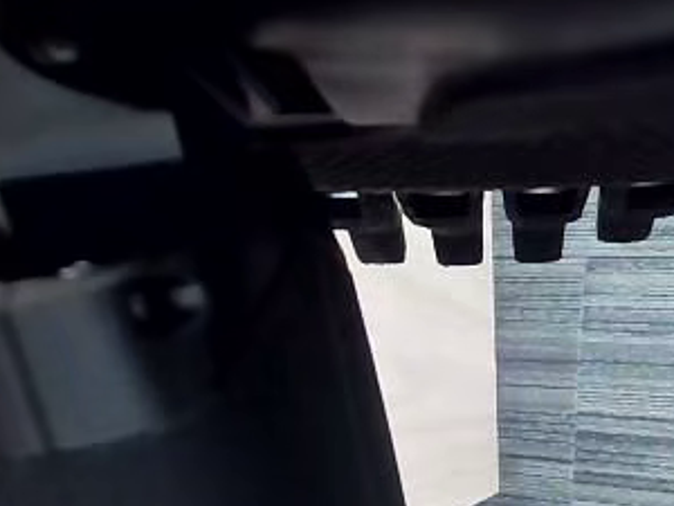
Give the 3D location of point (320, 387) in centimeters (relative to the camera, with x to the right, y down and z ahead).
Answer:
(-0.2, 1.2, 6.3)

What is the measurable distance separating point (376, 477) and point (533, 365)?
561 millimetres

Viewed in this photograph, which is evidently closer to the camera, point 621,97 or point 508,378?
point 621,97

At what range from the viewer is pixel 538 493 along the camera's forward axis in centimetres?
56.9

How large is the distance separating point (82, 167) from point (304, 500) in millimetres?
32

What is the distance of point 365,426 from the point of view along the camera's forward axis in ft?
0.221

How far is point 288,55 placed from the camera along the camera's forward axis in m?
0.056

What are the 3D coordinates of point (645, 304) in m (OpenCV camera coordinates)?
(0.272, 0.043, 0.562)

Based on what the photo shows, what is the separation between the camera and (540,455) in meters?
0.575

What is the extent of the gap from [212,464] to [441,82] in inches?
1.40

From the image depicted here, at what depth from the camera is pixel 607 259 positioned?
585 mm

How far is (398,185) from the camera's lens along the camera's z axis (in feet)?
0.256

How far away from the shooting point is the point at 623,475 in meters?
0.540

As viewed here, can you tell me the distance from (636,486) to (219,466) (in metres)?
0.579

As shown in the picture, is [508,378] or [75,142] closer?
[75,142]

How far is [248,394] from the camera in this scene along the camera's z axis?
0.056 m

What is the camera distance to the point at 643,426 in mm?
541

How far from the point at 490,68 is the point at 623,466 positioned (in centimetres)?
57.6

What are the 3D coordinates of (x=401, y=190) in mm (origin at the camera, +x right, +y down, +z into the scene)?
(8, -7, 80)
